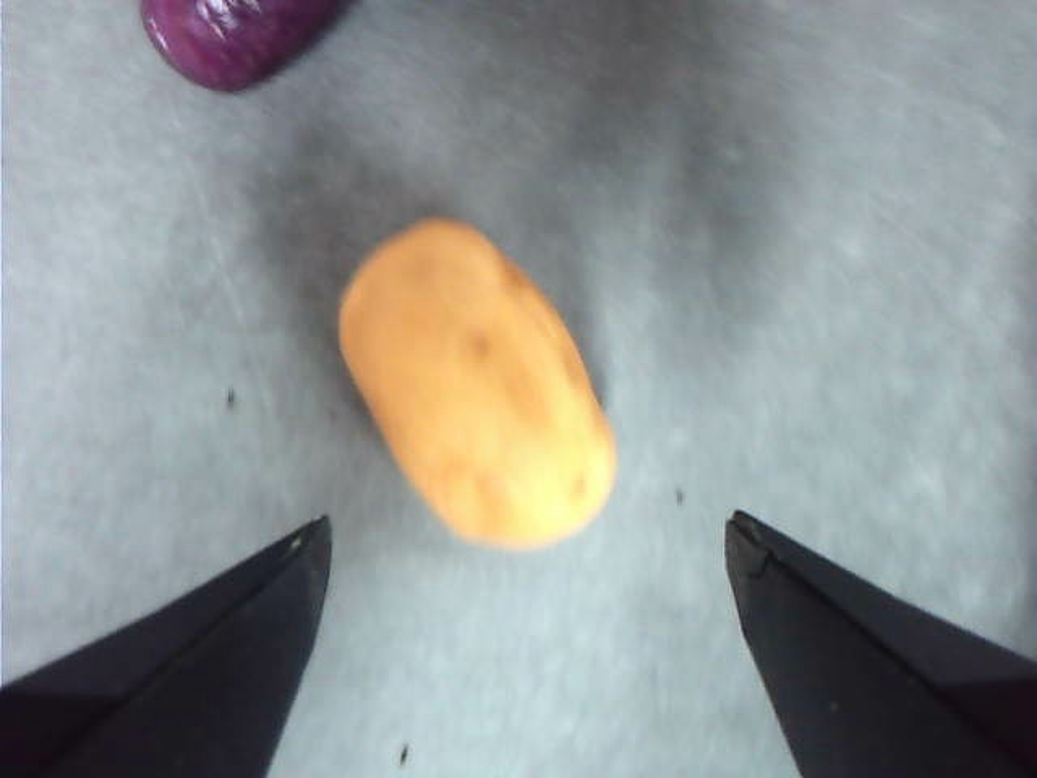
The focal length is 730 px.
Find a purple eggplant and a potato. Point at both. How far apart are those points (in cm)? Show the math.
Purple eggplant: pixel (237, 33), depth ≈ 18.8 cm
Potato: pixel (478, 386), depth ≈ 18.0 cm
Difference across the image ≈ 10.9 cm
Depth difference = 18.8 - 18.0 = 0.8 cm
Total distance = √(difference across the image² + depth difference²) = √(10.9² + 0.8²) = 10.9 cm
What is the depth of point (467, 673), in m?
0.242
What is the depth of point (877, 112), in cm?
26.2
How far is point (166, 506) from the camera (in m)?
0.218
